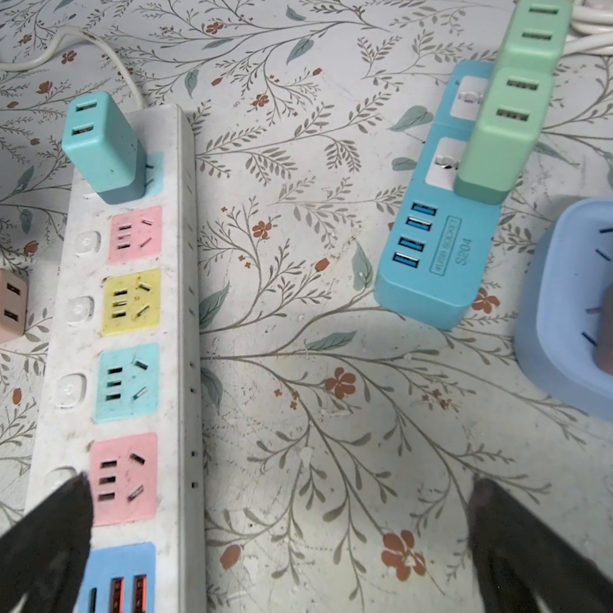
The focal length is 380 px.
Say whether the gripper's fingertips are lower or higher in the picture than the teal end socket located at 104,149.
lower

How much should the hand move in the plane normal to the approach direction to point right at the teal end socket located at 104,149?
left by 3.6 in; up by 2.2 in

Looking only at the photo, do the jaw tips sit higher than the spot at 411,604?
yes

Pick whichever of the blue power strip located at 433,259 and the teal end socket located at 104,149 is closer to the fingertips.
the blue power strip

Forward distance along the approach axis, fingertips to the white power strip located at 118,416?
approx. 3.1 in

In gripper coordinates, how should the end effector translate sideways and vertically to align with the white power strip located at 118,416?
left by 3.1 in; down by 2.0 in

